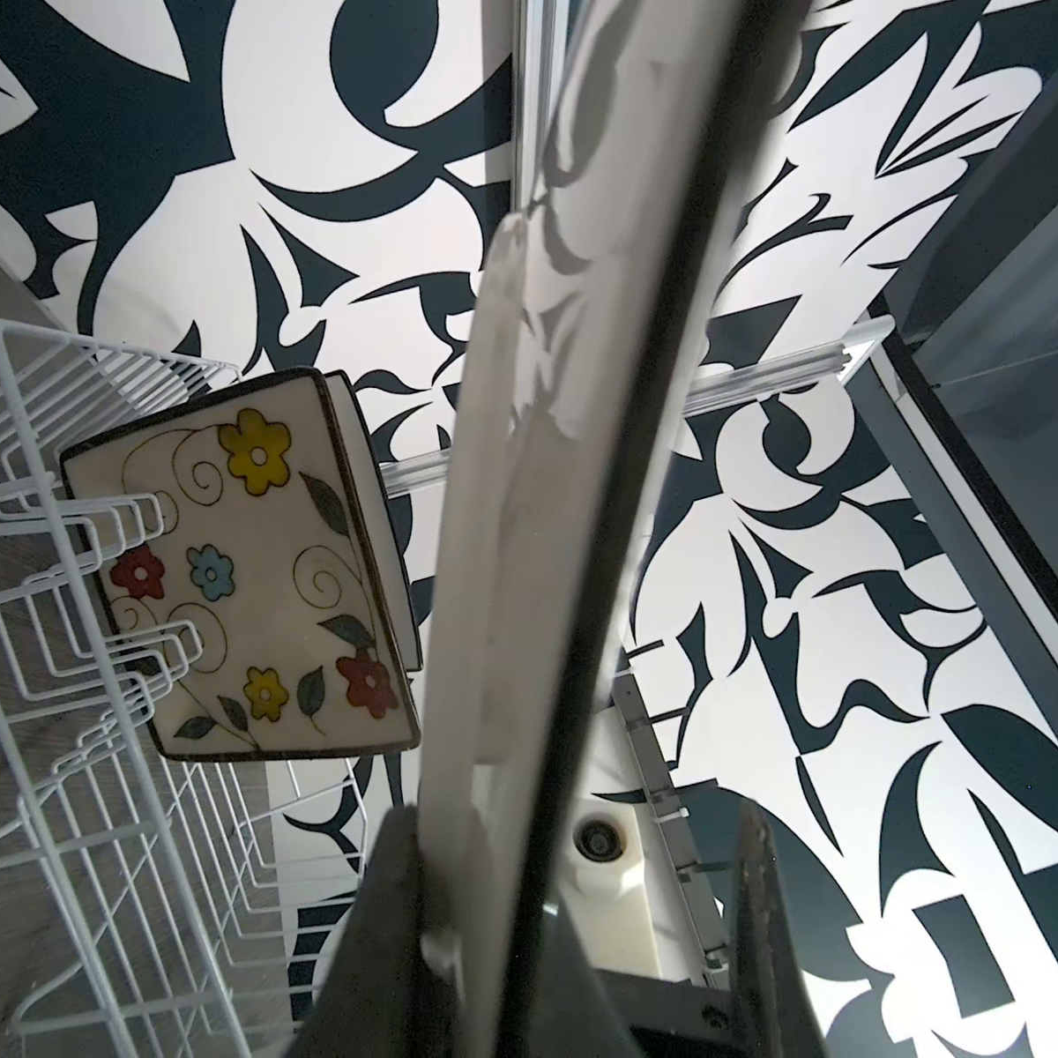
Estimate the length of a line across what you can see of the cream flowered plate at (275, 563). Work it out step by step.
Actual size ~ 21.4 cm
Edge pixels: (198, 399), (304, 757)
Size in pixels = sqrt((304 - 198)**2 + (757 - 399)**2) = 373 px
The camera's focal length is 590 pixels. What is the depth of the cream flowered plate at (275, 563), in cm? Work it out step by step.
Depth = focal length * actual size / size in pixels = 590 * 21.4 / 373 = 33.8 cm
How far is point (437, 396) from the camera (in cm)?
76.3
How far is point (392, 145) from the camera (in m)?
0.468
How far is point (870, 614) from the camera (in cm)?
77.0
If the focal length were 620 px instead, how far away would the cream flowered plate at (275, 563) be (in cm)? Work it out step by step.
Depth = focal length * actual size / size in pixels = 620 * 21.4 / 373 = 35.6 cm
